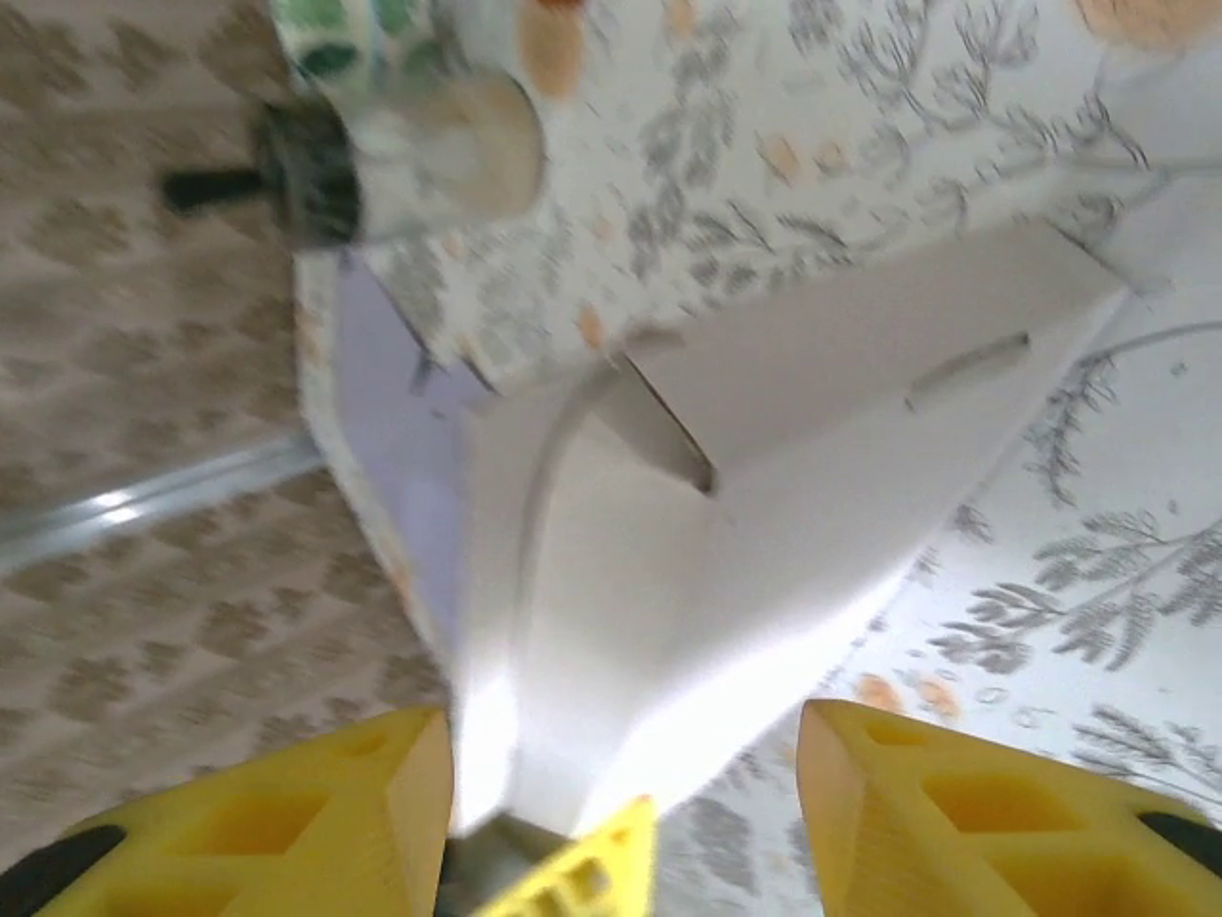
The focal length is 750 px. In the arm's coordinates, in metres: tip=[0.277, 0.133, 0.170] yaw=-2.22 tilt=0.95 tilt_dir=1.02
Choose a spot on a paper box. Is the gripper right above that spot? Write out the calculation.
Paper box: at (655, 535)
Going straight down, the gripper lands at: (1163, 405)
Gap right in the picture ≈ -0.026 m
Gap up in the picture ≈ 0.006 m (as if seen from straight overhead; perspective puts the point's pixel below the landing spot)
Picture right, in the arm's axes = (cos(yaw), sin(yaw)) = (cos(-2.22), sin(-2.22)) = (-0.605, -0.797)
Picture up, in the arm's axes = (-sin(yaw), cos(yaw)) = (0.797, -0.605)
Move = gap right × picture right + gap up × picture up = -0.026 × (-0.605, -0.797) + 0.006 × (0.797, -0.605) = (0.021, 0.017) m
New position = tip + move = (0.277, 0.133) + (0.021, 0.017) = (0.298, 0.150) m
Distance to move = √(0.021² + 0.017²) = 0.027 m
Lined up (within 0.02 m)? 0.027 ≥ 0.02, so no
